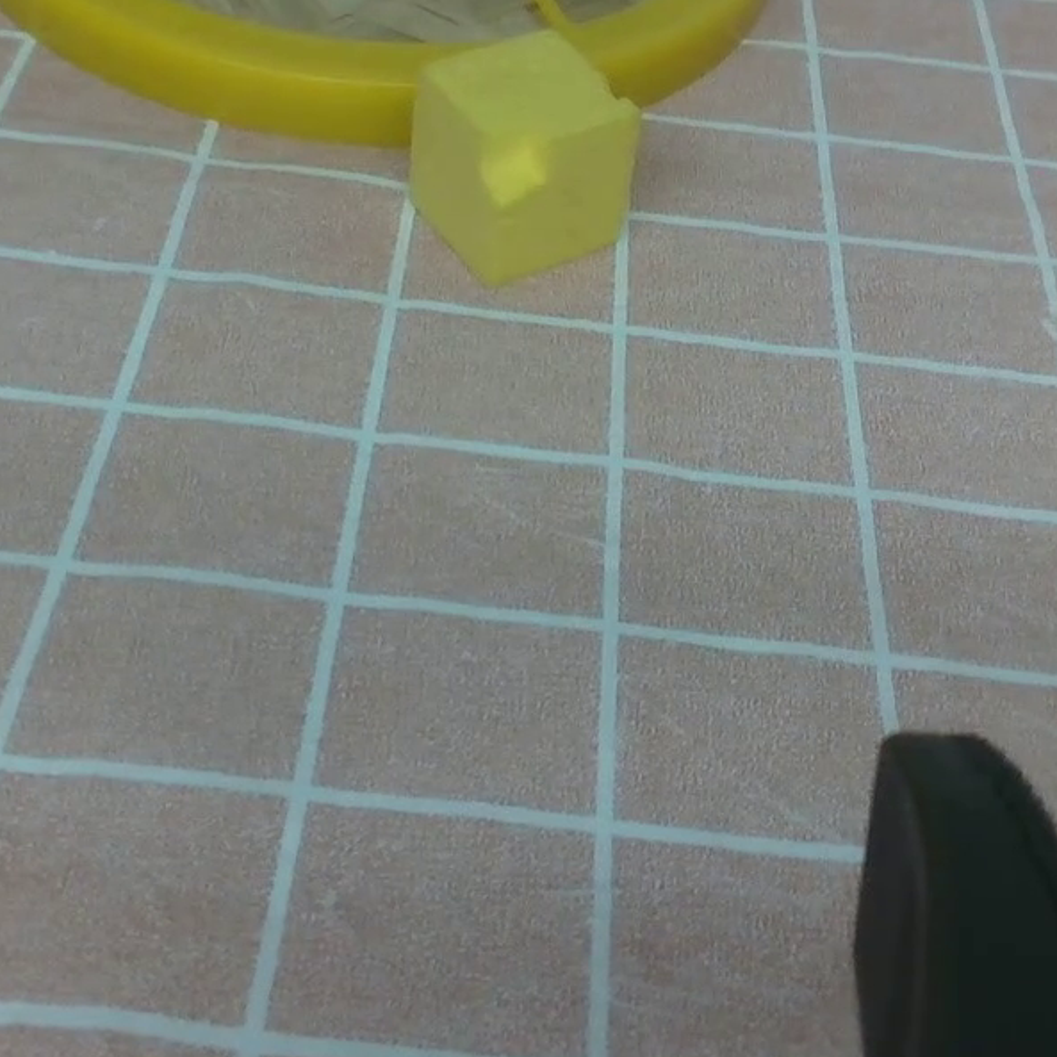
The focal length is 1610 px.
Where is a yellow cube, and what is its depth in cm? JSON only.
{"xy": [524, 136], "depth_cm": 34.7}
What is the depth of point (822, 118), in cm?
43.9
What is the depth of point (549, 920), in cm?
25.9
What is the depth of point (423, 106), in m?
0.364
